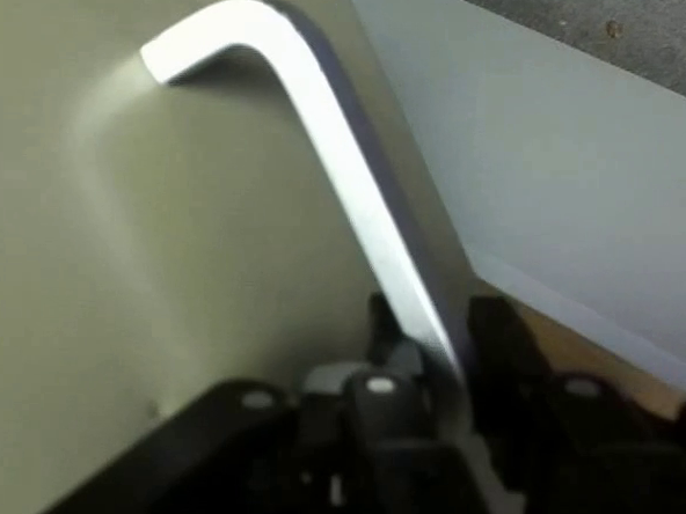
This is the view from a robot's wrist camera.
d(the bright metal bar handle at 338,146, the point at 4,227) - 6cm.
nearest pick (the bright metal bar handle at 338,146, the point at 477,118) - The bright metal bar handle at 338,146.
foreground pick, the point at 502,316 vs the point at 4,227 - The point at 4,227.
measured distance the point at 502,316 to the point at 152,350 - 7cm.
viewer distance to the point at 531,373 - 15cm.
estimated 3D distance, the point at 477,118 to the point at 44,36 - 55cm.
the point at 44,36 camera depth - 16cm.
